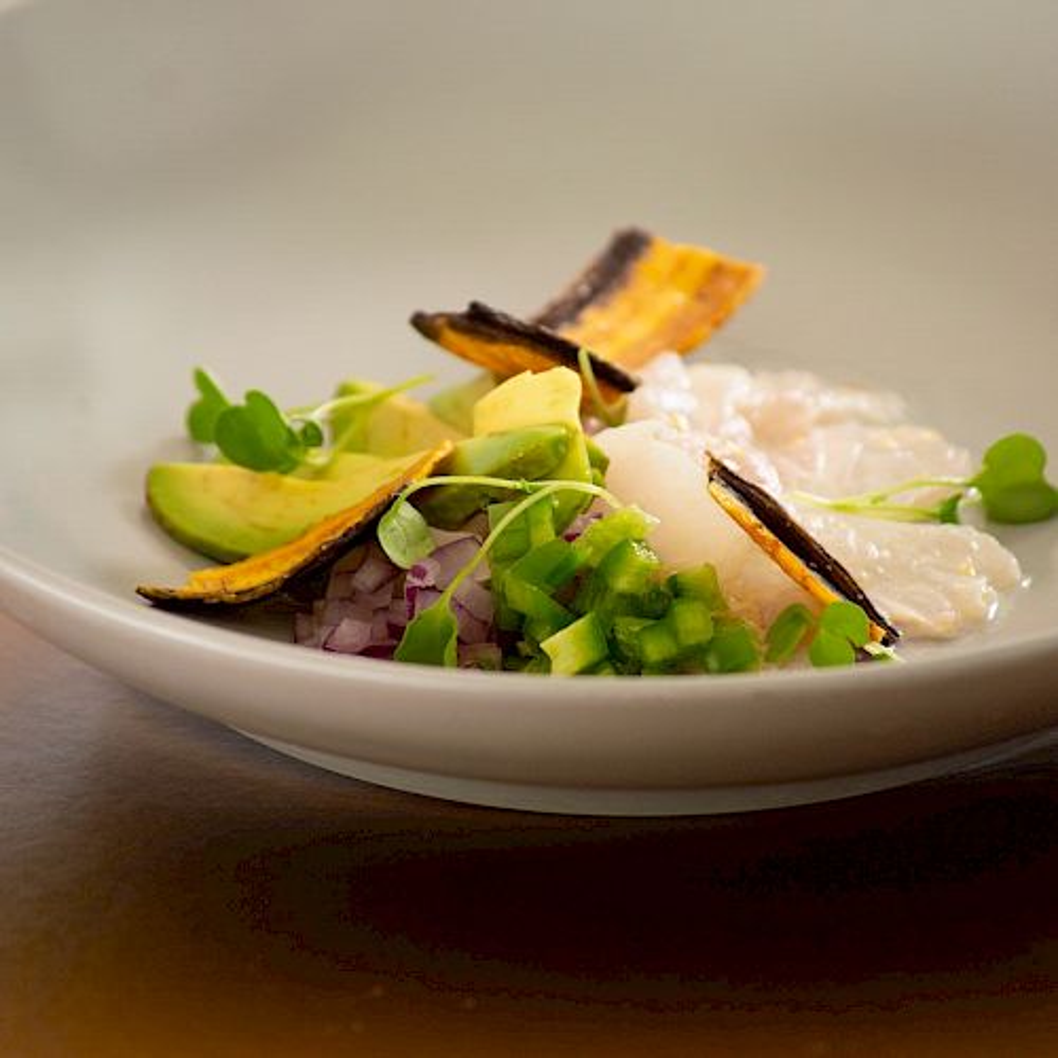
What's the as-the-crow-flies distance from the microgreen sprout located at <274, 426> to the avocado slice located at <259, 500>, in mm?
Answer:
around 19 millimetres
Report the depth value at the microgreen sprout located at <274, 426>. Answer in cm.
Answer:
around 53.3 centimetres
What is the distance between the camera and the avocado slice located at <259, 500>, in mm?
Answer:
around 519 millimetres
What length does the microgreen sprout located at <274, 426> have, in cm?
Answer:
around 4.1 centimetres
